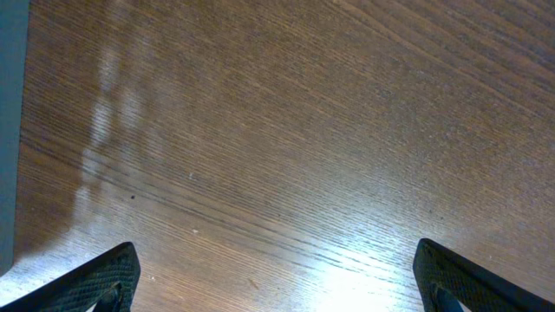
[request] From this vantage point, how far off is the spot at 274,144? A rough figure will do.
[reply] 19 centimetres.
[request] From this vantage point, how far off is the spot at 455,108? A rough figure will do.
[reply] 17 centimetres.
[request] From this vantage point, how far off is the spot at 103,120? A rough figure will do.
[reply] 19 centimetres.
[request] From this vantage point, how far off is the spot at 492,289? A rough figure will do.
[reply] 6 centimetres.
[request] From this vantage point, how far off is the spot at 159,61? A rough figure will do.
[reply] 17 centimetres.
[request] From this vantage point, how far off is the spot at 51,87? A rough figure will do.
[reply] 18 centimetres.
